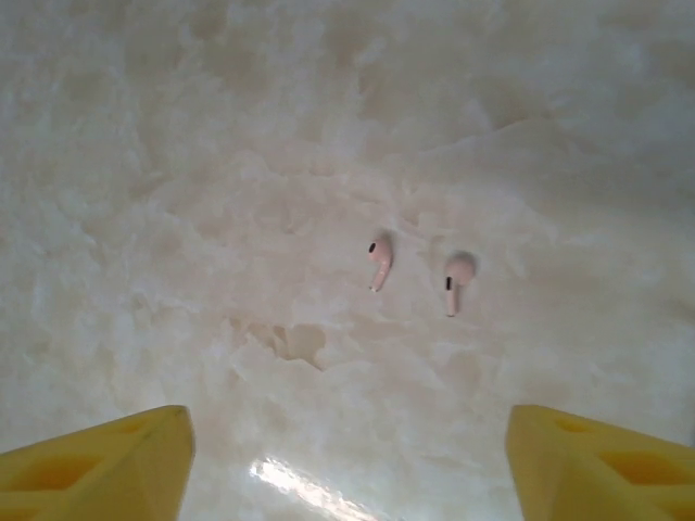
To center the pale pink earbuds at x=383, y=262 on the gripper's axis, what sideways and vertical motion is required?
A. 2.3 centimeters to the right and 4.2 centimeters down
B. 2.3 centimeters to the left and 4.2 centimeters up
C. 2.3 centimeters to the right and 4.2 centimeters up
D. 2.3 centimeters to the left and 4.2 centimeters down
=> A.
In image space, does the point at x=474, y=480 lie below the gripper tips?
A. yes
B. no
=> A.
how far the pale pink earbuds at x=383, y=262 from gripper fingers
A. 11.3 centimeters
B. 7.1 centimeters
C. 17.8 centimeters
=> C.
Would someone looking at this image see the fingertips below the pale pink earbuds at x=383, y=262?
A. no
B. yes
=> B.
